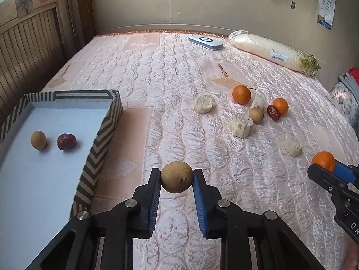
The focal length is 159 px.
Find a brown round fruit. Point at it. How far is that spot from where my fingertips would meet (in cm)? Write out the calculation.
Where the fingertips would meet: pixel (175, 177), depth ≈ 13.1 cm
Brown round fruit: pixel (177, 177), depth ≈ 10.7 cm
Ahead = object depth - fingertip depth = 10.7 - 13.1 = -2.4 cm
Right of the fingertips ≈ 0.1 cm
Down from the fingertips ≈ -0.6 cm
Straight-line distance = √(ahead² + right² + down²) = √((-2.4)² + 0.1² + (-0.6)²) = 2.5 cm
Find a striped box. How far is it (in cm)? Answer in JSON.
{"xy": [100, 132], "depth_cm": 15.9}
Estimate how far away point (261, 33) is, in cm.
62.6
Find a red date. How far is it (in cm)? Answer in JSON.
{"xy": [66, 142], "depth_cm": 16.8}
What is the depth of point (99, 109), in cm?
22.4
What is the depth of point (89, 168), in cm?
13.6
